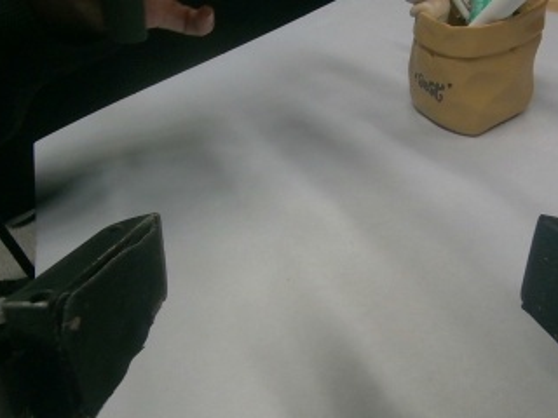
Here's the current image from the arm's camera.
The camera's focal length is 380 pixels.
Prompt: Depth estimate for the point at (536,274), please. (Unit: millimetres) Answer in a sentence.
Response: The point at (536,274) sits about 81 millimetres away.

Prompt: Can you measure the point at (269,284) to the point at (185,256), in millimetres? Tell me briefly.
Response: Approximately 67 millimetres.

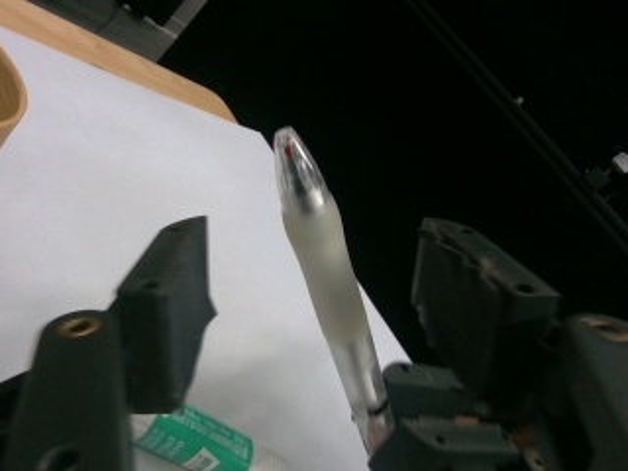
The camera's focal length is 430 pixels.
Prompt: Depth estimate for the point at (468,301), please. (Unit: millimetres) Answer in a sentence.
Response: The point at (468,301) sits about 86 millimetres away.

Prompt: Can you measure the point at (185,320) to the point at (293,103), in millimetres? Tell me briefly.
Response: Approximately 1281 millimetres.

